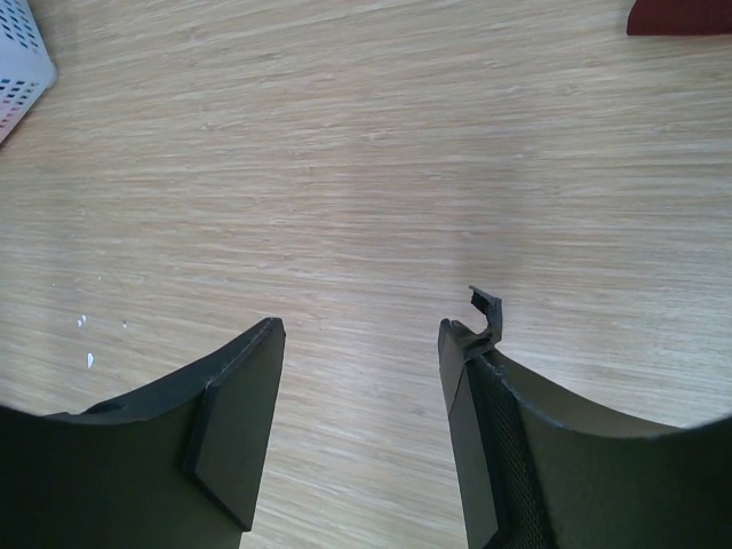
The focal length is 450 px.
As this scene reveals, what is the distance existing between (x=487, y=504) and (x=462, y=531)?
249 mm

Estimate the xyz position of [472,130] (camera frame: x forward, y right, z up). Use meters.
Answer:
(0.286, 0.067, 0.092)

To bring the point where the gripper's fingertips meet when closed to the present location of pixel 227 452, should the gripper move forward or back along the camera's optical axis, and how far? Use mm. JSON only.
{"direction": "back", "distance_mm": 58}

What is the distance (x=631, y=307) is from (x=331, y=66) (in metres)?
0.258

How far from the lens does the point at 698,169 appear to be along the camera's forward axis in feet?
0.773

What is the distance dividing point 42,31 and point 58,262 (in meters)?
0.249

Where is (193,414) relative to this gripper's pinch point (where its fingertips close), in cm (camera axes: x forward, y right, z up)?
(-7.4, -2.7, -0.6)

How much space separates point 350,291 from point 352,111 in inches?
5.12

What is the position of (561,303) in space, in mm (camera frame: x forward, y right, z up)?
(269, 116, -18)

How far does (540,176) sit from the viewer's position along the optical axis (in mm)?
270

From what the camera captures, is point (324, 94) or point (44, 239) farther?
point (44, 239)

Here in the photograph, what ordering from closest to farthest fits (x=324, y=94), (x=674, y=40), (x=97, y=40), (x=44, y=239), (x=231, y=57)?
(x=674, y=40) < (x=324, y=94) < (x=231, y=57) < (x=97, y=40) < (x=44, y=239)

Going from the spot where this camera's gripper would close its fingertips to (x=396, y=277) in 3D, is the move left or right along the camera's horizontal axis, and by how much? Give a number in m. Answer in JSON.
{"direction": "right", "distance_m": 0.023}

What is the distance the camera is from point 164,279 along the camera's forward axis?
0.416 metres

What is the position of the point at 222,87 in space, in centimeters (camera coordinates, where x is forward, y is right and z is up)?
(37.4, -12.2, 15.7)

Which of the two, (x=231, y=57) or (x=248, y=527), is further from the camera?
(x=231, y=57)

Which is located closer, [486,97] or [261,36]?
[486,97]

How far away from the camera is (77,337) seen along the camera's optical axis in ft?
1.572

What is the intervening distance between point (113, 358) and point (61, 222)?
16.2cm

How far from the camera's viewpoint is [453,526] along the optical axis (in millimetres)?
306

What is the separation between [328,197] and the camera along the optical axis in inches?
13.18

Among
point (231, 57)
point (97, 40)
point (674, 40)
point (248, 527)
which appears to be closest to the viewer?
point (248, 527)

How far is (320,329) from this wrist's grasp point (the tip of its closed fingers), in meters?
0.199

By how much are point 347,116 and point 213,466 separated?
0.285 meters

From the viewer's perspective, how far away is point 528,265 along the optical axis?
27.6 cm

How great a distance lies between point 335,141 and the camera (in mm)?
330

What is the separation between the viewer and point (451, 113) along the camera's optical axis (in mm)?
291
